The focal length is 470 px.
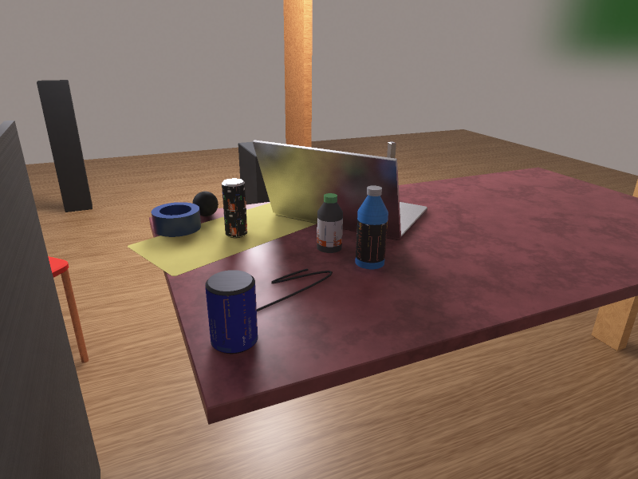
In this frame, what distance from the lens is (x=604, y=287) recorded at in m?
0.918

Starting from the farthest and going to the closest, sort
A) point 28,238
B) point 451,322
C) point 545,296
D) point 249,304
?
1. point 28,238
2. point 545,296
3. point 451,322
4. point 249,304

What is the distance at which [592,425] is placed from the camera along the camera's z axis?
1.674 meters

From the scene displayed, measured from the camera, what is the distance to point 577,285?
92.6cm

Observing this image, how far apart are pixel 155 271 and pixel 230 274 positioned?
7.084 ft

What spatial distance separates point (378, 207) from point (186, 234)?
1.583 ft

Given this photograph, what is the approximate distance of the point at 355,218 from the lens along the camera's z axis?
3.704 feet

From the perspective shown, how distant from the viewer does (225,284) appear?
0.688 meters

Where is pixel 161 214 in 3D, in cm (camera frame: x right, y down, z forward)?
(-37.8, -6.0, 112.1)

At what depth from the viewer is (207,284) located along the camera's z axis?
68.8cm

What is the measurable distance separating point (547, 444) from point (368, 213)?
121.2cm

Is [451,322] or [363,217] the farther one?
[363,217]

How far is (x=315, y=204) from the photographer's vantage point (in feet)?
3.806

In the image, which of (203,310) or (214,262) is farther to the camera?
(214,262)

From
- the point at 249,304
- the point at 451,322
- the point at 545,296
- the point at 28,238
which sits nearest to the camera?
the point at 249,304

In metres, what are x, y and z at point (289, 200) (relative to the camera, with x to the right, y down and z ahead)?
(-0.077, -0.099, 1.195)

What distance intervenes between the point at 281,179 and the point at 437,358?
124.2 cm

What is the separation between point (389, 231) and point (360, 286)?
0.789ft

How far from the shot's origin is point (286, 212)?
1232 mm

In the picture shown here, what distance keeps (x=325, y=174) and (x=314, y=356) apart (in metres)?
0.489

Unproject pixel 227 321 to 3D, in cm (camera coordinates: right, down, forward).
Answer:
(-13.4, 12.0, 68.6)

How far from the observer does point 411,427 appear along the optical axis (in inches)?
65.21
